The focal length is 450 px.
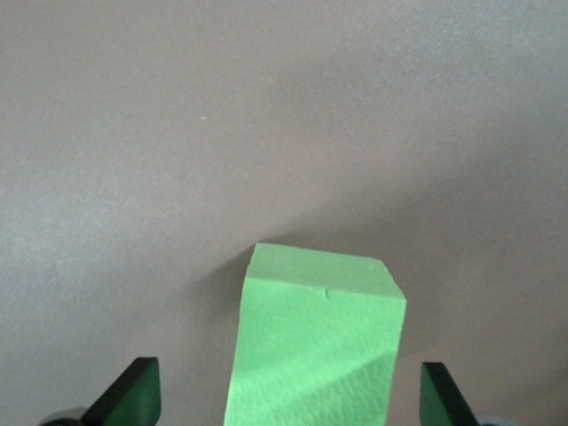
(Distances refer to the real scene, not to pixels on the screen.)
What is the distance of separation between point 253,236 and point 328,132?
2.35 inches

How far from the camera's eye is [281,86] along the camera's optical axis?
0.202 m

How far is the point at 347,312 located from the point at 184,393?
118 mm

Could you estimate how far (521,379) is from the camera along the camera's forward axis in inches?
8.70

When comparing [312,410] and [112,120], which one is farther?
[112,120]

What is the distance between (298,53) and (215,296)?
0.119m

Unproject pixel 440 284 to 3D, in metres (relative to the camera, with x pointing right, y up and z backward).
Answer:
(0.077, -0.035, -0.214)

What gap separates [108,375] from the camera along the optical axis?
0.219 metres

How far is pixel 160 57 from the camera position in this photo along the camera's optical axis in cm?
20.0

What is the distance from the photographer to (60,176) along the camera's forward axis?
0.678ft

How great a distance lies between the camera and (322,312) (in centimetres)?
14.3

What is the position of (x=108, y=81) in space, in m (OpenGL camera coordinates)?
(-0.077, 0.058, -0.201)

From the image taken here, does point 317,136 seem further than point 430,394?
Yes

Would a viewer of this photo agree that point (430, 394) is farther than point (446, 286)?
No

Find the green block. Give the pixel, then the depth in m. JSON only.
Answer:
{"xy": [313, 342], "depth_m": 0.144}

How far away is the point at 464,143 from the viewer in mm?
205

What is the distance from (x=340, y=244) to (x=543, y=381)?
0.433 ft

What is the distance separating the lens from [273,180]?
8.15 inches
